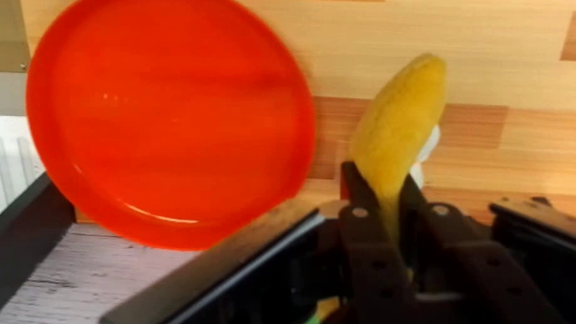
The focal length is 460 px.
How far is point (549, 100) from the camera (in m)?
0.32
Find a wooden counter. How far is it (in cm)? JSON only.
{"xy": [496, 54], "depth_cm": 30.6}
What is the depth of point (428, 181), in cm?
34.8
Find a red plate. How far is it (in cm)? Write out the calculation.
Position in the image: (169, 104)
Opposite edges: (51, 180), (280, 40)
Apparent span = √((280 − 51)² + (180 − 40)²) = 268 px
Actual span ≈ 18.8 cm
Distance = focal length × actual span / apparent span = 460 × 18.8 / 268 = 32.3 cm
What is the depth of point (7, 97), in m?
0.39
